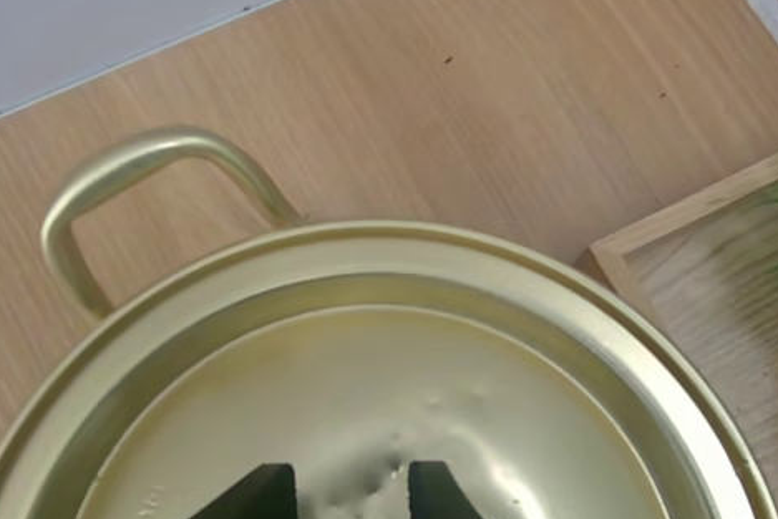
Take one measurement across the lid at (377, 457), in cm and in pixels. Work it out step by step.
Real size ≈ 16.6 cm
Opposite edges: (27, 407), (775, 514)
Size in the image = √((775 - 27)² + (514 - 407)²) = 756 px
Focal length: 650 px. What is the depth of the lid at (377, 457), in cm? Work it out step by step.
Depth = focal length · real size / size in the image = 650 · 16.6 / 756 = 14.3 cm
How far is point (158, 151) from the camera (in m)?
0.14
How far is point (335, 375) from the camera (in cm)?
15.0
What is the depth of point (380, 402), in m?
0.15
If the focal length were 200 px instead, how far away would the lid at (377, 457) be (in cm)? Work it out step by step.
Depth = focal length · real size / size in the image = 200 · 16.6 / 756 = 4.4 cm
